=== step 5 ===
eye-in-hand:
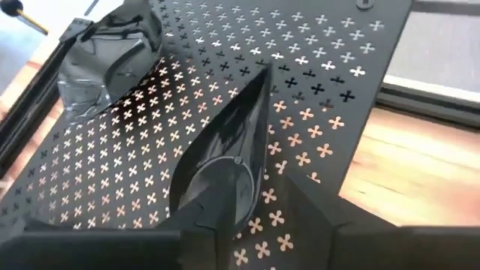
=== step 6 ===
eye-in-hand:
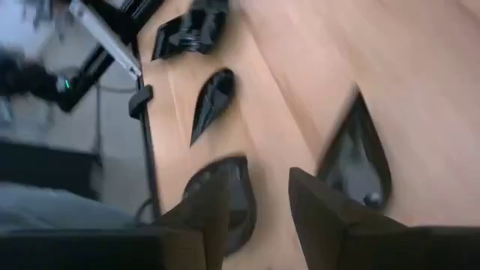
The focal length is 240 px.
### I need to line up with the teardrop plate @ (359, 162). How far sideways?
Right 7.2 centimetres

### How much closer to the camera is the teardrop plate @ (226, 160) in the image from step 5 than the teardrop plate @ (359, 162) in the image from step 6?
3.5 centimetres

